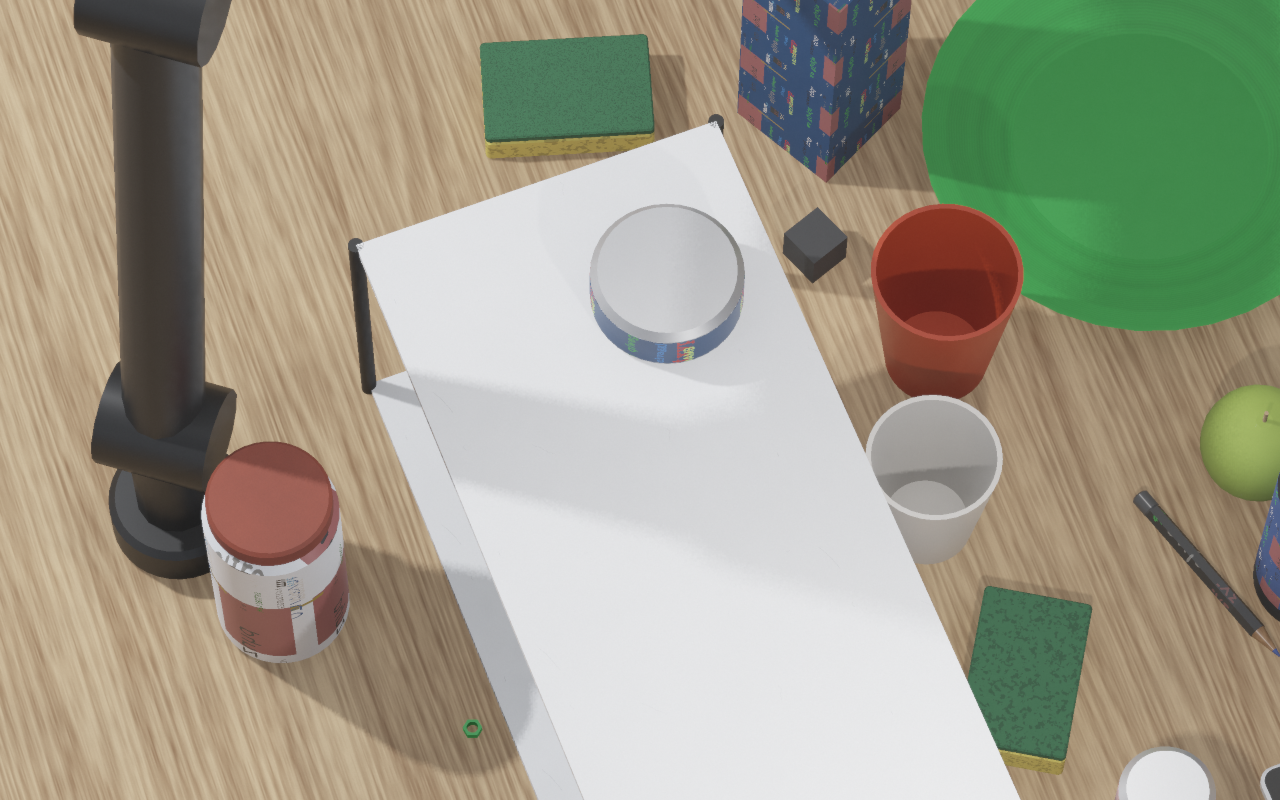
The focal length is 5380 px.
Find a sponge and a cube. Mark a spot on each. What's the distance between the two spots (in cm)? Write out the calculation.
Sponge: at (566, 96), depth: about 321.0 cm
Cube: at (815, 245), depth: about 317.0 cm
Difference across the image: about 17.3 cm
Depth difference = 321.0 - 317.0 = 4.0 cm
Total distance = sqrt(difference across the image^2 + depth difference^2) = sqrt(17.3^2 + 4.0^2) = 17.8 cm
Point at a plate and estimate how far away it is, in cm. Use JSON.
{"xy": [1118, 151], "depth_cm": 322.3}
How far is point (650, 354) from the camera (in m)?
2.946
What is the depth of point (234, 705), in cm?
307.4
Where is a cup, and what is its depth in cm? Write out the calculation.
Pixel: (935, 471)
Edges: (910, 398), (971, 532)
Apparent size = sqrt((971 - 910)^2 + (532 - 398)^2) = 147 px
Real size: about 8.4 cm
Depth = focal length * real size / apparent size = 5380 * 8.4 / 147 = 307.4 cm
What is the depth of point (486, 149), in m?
3.213
